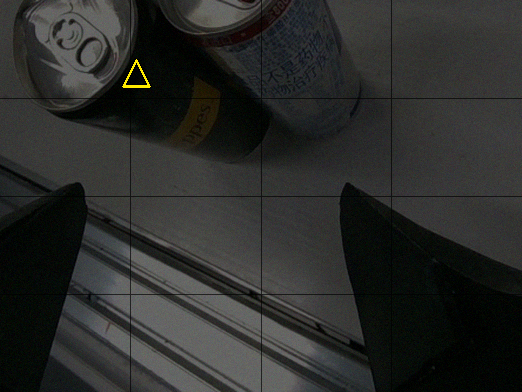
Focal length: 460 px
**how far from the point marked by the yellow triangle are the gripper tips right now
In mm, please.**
49 millimetres

